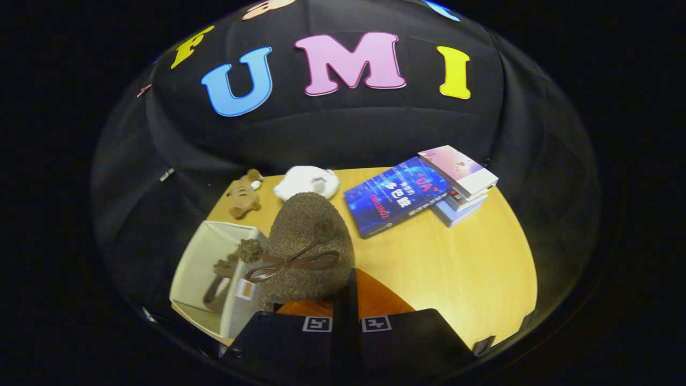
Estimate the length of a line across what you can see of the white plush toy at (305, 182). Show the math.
True size ≈ 18.2 cm
Edge pixels: (278, 184), (339, 181)
Apparent size = √((339 − 278)² + (184 − 181)²) = 61 px
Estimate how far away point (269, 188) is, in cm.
65.3
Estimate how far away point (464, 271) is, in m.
0.31
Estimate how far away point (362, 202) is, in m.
0.47
